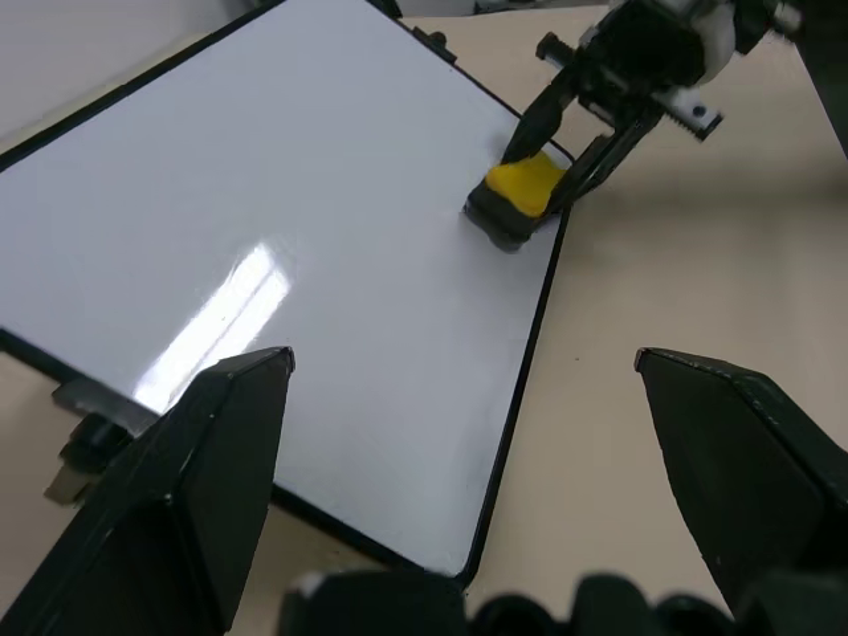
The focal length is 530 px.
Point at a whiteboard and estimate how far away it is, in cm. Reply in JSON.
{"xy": [269, 198], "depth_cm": 20.8}
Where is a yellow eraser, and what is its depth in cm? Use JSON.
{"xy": [525, 182], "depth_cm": 28.4}
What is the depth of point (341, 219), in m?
0.224
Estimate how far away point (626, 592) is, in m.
0.056
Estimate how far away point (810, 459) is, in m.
0.062
